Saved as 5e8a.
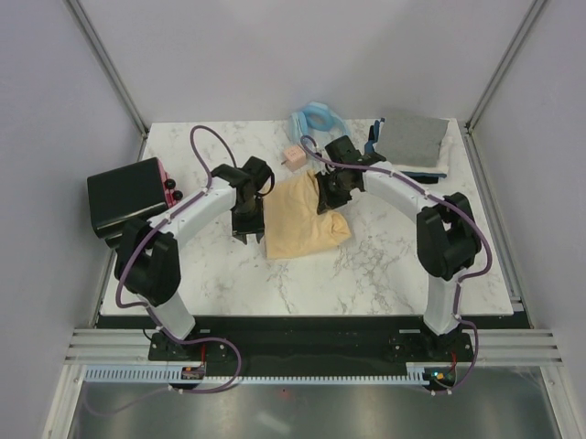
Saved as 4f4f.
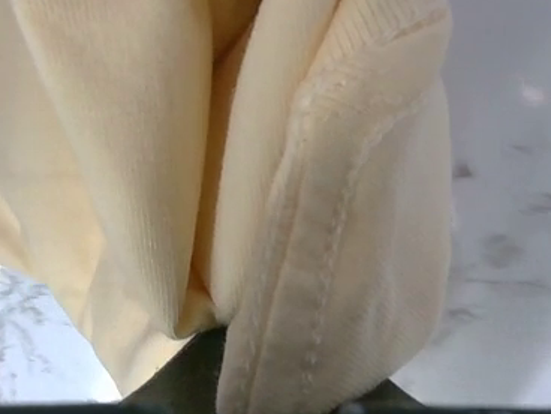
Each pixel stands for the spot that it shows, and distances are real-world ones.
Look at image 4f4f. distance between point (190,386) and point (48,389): 27 cm.
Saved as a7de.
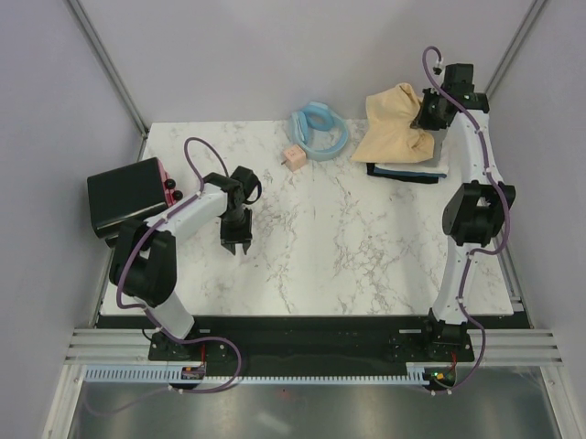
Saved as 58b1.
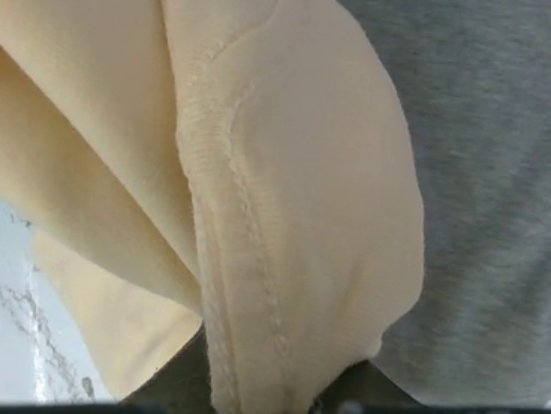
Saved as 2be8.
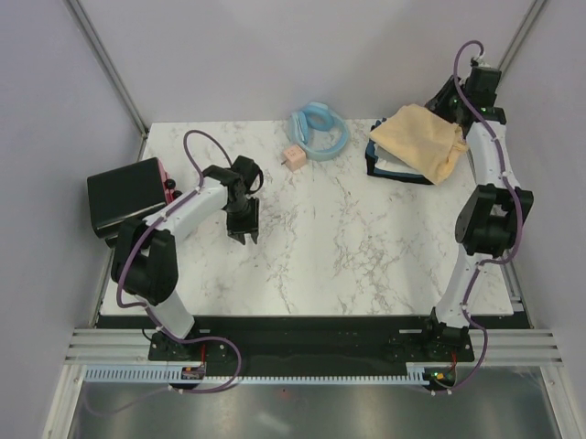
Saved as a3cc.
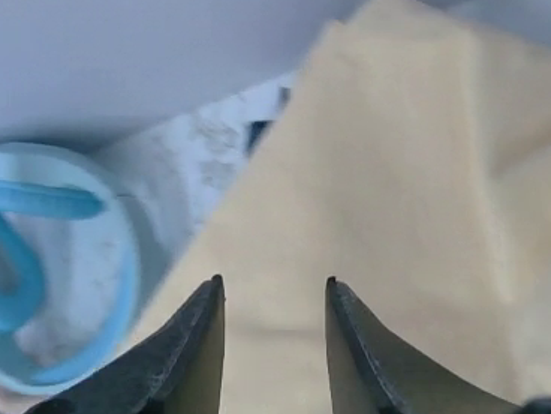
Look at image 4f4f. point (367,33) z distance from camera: 9 cm.
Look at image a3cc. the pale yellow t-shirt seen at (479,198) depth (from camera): 24 cm.
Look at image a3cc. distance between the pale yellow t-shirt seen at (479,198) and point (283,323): 10 cm.
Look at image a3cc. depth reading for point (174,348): 10 cm.
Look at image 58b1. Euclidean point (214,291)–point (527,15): 17 cm.
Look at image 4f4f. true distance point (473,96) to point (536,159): 3 cm.
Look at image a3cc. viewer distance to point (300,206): 27 cm.
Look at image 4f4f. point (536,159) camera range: 19 cm.
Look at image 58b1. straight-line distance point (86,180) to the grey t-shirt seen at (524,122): 15 cm.
